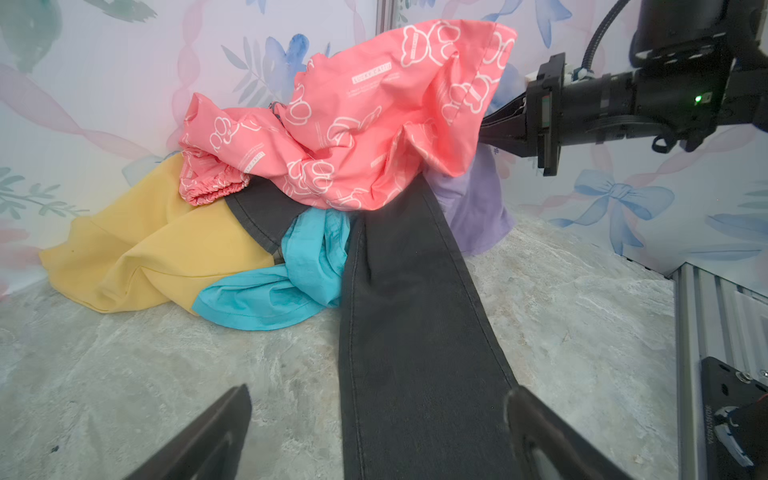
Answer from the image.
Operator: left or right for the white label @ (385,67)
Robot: Right, I think.
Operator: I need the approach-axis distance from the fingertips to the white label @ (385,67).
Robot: Roughly 26.8 cm.
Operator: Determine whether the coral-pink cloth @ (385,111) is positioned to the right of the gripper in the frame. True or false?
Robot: true
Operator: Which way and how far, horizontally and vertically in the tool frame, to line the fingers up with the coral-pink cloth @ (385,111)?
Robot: It's 1.2 cm right and 7.9 cm up in the gripper's frame.
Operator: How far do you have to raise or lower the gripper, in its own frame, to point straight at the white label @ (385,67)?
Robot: The TCP, moving up or down in the gripper frame to center on the white label @ (385,67), needs to go 11.8 cm up.
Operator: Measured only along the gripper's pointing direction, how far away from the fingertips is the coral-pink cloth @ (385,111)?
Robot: 27.5 cm from the fingertips.
